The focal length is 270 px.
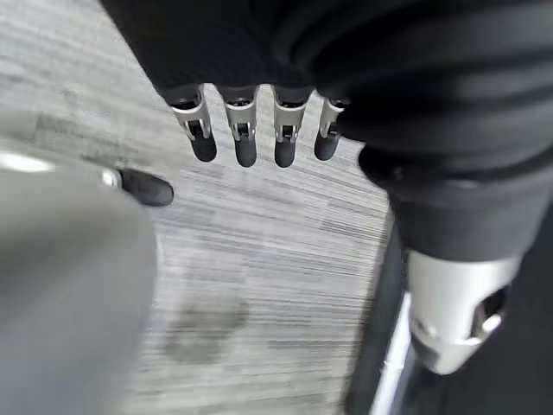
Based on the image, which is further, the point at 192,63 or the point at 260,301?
the point at 260,301

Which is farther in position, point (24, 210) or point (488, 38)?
point (24, 210)

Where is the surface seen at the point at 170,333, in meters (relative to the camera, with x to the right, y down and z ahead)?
(-0.248, 0.250, 0.606)

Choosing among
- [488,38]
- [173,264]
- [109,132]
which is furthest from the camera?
[173,264]

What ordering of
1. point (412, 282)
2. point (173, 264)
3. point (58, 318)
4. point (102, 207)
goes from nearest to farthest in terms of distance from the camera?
1. point (412, 282)
2. point (58, 318)
3. point (102, 207)
4. point (173, 264)

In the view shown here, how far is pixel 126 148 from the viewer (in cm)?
52.4

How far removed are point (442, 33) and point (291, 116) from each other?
103 mm

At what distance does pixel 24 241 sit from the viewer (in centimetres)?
13.2

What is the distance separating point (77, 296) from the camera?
14.4 cm

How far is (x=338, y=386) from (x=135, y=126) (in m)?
0.913

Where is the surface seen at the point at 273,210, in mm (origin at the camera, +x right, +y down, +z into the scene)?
(-20, -28, 670)

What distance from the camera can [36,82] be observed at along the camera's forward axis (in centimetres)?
45.9

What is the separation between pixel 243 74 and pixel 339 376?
960 mm

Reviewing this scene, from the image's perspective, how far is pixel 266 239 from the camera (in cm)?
67.3

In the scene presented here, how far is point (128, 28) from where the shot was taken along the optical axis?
0.062m

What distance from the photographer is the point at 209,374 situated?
0.661 m

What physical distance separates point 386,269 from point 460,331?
0.827 metres

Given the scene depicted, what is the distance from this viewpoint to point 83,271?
0.150 m

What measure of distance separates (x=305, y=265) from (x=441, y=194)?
2.280 ft

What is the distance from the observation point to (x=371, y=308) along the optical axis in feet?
2.800

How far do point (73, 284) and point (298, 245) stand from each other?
59.5 cm

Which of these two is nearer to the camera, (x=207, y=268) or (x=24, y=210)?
(x=24, y=210)

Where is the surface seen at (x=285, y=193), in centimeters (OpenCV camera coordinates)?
(1.0, -7.2, 67.7)
